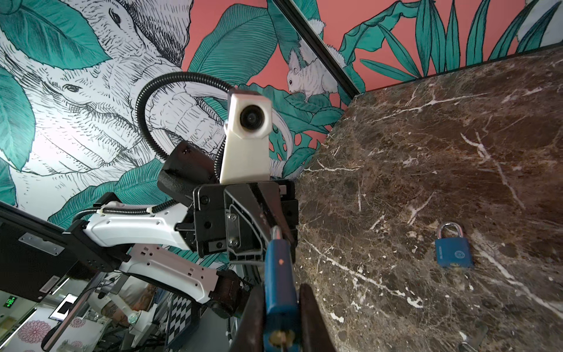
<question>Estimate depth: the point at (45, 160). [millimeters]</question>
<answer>Roughly 584 mm</answer>
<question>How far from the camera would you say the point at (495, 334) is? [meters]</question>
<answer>Roughly 0.216 m</answer>
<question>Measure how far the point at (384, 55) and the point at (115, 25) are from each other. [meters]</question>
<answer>Roughly 0.792 m</answer>
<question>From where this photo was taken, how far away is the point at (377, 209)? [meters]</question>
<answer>Roughly 0.421 m</answer>
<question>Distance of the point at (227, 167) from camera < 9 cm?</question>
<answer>No</answer>
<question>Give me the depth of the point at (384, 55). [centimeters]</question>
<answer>Roughly 60.3 cm</answer>
